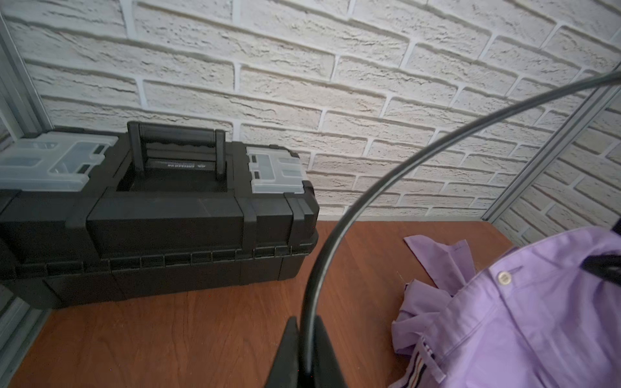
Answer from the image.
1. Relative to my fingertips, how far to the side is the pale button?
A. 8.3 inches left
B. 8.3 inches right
B. 8.3 inches right
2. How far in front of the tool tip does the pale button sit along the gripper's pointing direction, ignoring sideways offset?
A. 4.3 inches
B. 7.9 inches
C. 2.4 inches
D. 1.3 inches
A. 4.3 inches
